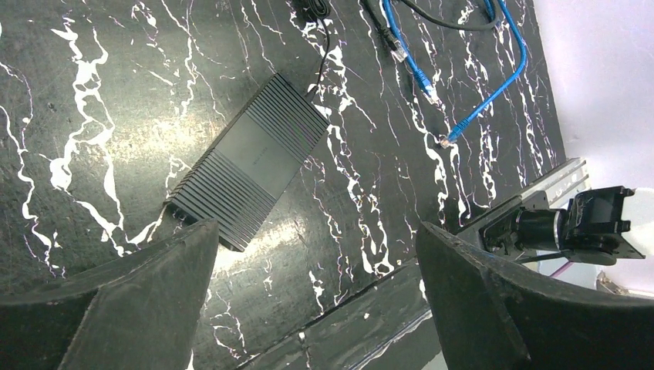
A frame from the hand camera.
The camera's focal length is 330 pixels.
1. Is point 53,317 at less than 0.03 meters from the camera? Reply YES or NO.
NO
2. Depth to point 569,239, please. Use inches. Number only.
16.6
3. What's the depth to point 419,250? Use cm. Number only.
14.5
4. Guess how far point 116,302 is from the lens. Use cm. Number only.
7.6
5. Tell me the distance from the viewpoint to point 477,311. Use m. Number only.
0.092
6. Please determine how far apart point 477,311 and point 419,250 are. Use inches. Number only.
2.1
